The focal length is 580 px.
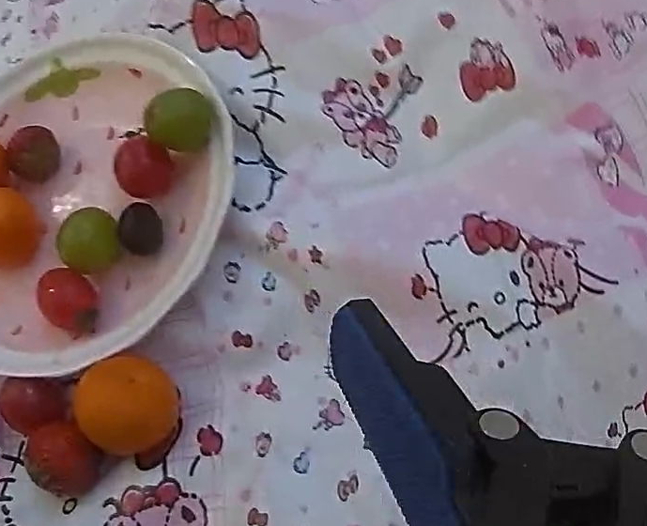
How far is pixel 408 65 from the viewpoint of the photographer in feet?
0.868

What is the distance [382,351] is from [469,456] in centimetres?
2.8

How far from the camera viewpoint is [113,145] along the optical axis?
0.986 feet

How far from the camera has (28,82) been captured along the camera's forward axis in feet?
0.993

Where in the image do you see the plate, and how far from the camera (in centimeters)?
[203, 229], 25.1 centimeters

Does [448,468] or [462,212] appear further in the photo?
[462,212]

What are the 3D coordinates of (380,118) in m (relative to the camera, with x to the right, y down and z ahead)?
(0.028, -0.065, 0.265)

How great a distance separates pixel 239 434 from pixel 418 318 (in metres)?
0.083

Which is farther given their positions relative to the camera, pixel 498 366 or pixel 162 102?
pixel 162 102

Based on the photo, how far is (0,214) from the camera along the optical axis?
25.9 cm

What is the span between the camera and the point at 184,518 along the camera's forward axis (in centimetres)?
21.4

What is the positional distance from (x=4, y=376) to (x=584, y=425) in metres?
0.262

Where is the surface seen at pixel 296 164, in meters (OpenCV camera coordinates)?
(-0.013, -0.045, 0.269)

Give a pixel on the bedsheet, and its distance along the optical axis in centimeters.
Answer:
(483, 130), 24.8 centimeters

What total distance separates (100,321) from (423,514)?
21.4 centimetres

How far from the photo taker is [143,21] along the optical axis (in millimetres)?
303

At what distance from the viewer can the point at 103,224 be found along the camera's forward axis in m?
0.261

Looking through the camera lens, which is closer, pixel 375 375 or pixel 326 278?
pixel 375 375

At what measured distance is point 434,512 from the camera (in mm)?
79
